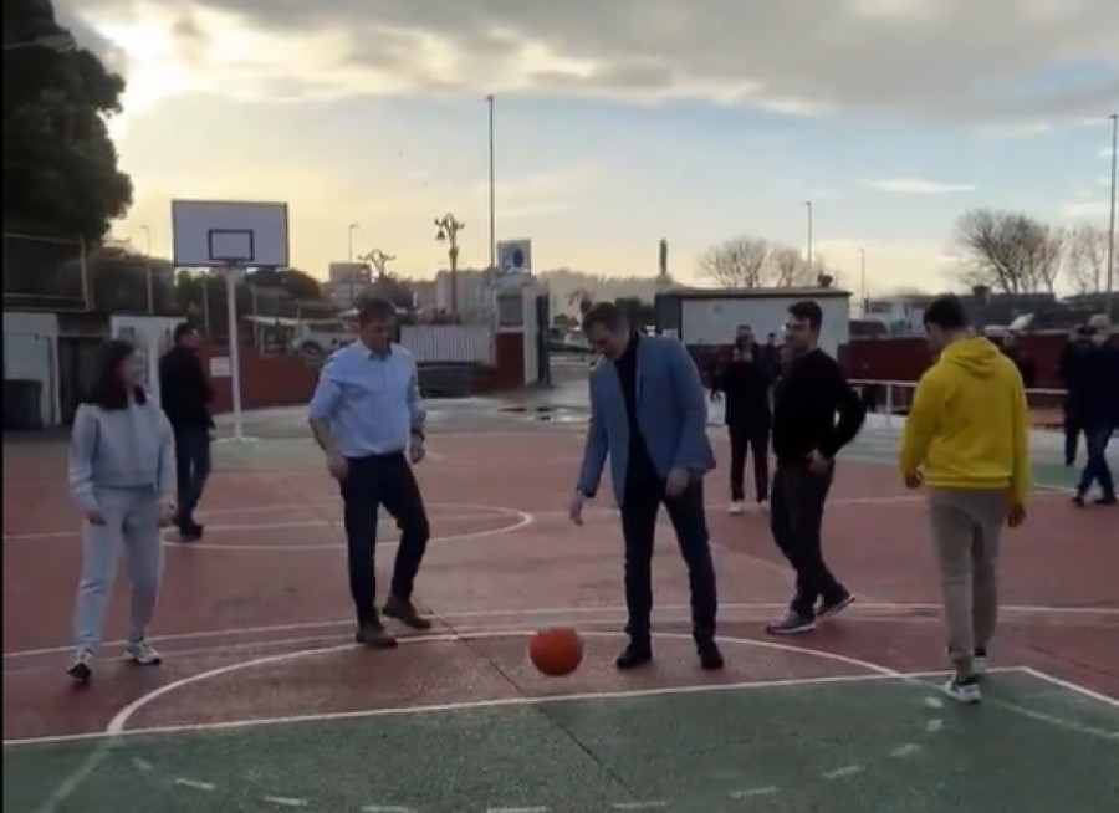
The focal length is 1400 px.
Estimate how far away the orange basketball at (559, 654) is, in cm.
672.7
